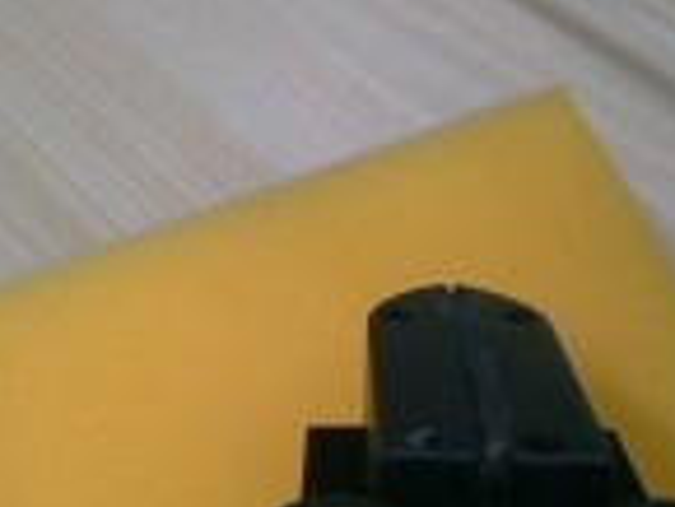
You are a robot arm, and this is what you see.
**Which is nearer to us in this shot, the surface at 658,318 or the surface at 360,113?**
The surface at 658,318

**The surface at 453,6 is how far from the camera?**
185 millimeters

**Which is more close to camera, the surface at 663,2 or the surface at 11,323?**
The surface at 11,323

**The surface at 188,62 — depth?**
186 millimeters

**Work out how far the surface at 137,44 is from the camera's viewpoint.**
189 millimeters

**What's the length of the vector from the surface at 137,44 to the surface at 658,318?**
107 millimeters

